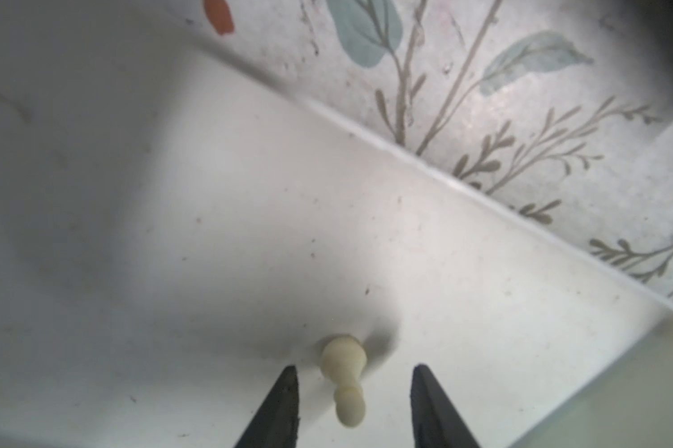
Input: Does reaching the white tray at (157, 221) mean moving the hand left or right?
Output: Left.
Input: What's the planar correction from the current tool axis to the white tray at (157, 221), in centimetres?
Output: Left by 5.4 centimetres, up by 4.8 centimetres.
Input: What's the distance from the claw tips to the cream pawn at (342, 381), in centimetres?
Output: 0.4 centimetres.
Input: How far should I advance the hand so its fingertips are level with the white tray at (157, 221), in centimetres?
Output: 1.3 centimetres.
